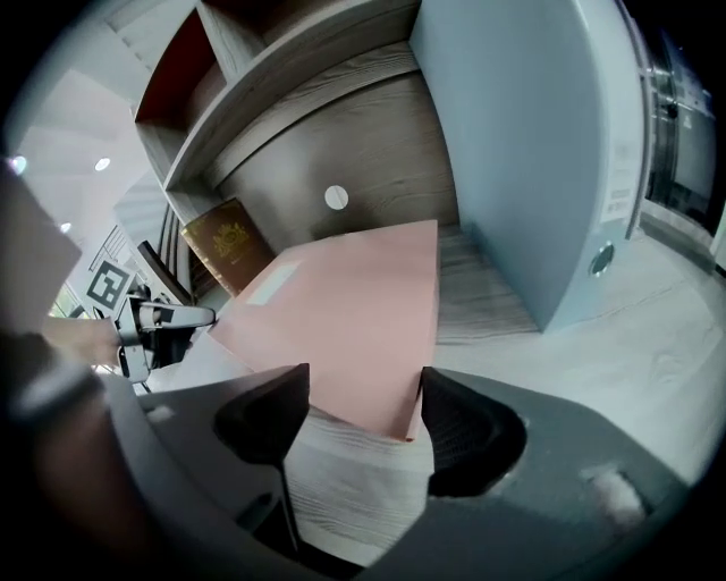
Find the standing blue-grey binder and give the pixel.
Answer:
[533, 149]

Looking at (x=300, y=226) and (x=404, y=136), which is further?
(x=300, y=226)

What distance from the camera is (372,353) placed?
99 mm

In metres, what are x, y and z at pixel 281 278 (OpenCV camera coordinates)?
(-0.097, -0.006, 0.195)

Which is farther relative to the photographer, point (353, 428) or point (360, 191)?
point (360, 191)

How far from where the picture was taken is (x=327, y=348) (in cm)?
11.0

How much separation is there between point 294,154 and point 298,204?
0.11 meters

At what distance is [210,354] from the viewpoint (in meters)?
0.26

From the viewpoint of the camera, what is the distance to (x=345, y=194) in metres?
0.32

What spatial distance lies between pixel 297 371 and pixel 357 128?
0.34m

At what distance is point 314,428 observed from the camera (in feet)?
0.42

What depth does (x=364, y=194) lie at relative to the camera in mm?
311

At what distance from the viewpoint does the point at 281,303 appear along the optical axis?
0.15 m

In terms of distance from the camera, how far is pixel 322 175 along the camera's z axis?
0.980 feet

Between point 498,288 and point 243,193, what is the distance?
539mm

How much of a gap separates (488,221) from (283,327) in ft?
0.84

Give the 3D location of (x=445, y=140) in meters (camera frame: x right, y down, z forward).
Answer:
(0.136, -0.236, 0.216)
